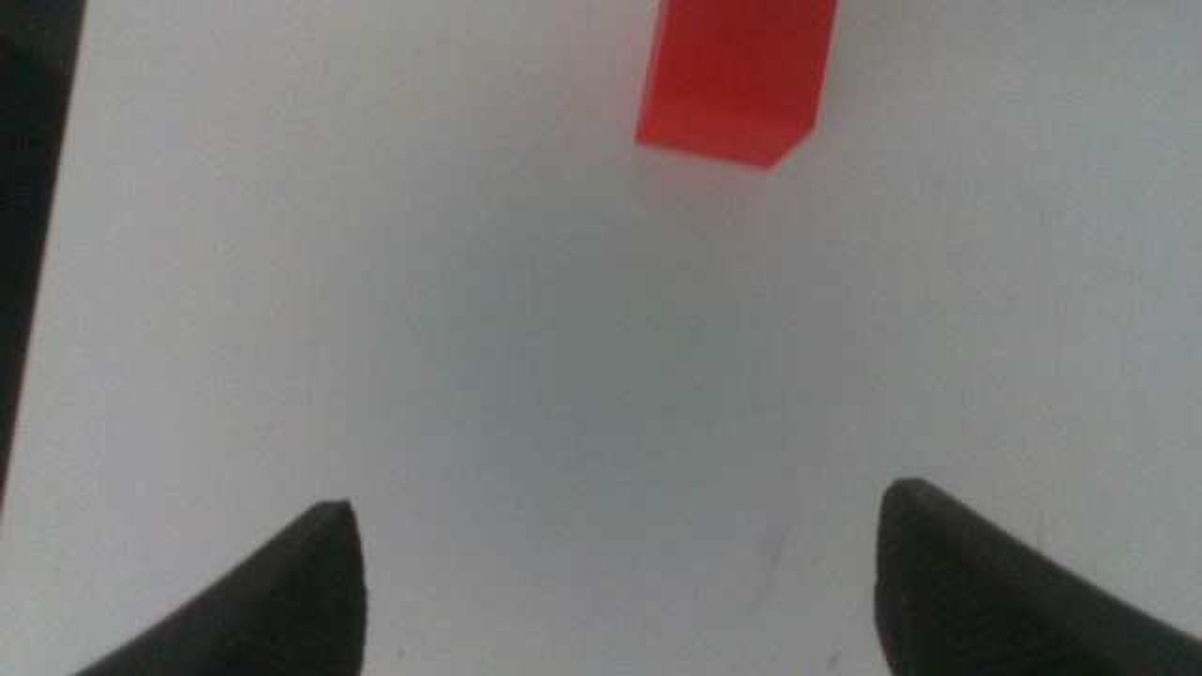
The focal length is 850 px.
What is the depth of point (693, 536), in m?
0.30
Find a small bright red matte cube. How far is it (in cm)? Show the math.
Location: (735, 79)
Edges: (650, 58), (820, 88)
Size in pixels = √((820 − 650)² + (88 − 58)²) = 173 px
Actual size ≈ 5.1 cm
Distance from the camera = focal length × actual size / size in pixels = 850 × 5.1 / 173 = 25.1 cm
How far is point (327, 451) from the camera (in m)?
0.29
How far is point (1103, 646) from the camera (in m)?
0.07
